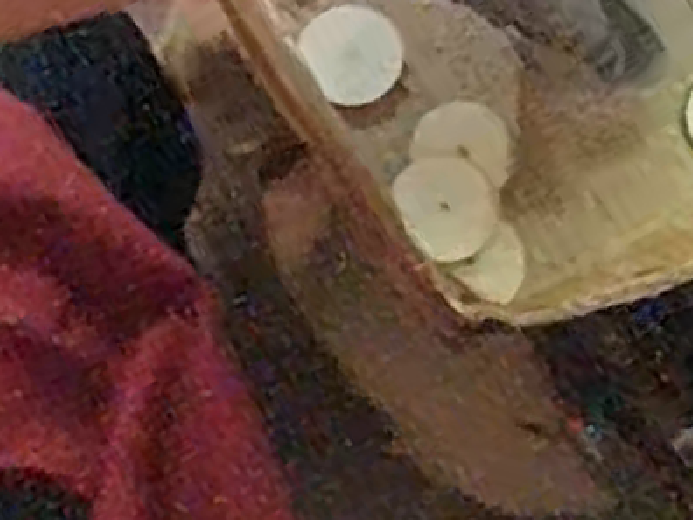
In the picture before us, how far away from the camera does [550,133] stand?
1.720ft

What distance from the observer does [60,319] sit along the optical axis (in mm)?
563

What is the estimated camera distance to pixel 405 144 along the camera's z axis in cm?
51.9

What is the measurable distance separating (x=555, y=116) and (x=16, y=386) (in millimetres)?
251

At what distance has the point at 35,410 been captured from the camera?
0.55 metres

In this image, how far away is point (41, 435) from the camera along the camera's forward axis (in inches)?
21.36

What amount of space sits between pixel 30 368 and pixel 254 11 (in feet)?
0.60

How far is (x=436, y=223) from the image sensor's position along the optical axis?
1.670ft

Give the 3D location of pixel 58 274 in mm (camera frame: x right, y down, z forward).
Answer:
(-125, 6, 568)

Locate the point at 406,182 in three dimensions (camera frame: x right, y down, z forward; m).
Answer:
(0.024, -0.031, 0.514)

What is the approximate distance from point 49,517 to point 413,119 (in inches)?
8.33

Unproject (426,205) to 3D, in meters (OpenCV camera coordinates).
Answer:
(0.032, -0.022, 0.511)

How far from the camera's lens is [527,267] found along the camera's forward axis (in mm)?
513

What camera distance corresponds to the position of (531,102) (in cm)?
52.5

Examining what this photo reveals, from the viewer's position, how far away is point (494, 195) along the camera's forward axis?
518 millimetres

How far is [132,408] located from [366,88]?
0.540ft

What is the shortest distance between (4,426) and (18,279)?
0.06 meters

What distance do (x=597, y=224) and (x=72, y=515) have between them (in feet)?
0.78
